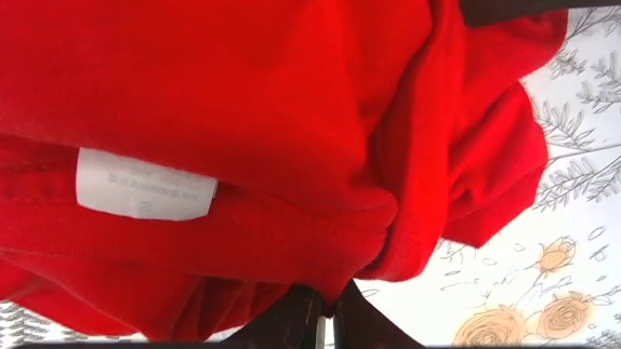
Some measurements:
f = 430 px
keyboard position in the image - not visible
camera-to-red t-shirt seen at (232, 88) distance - 3.8 in
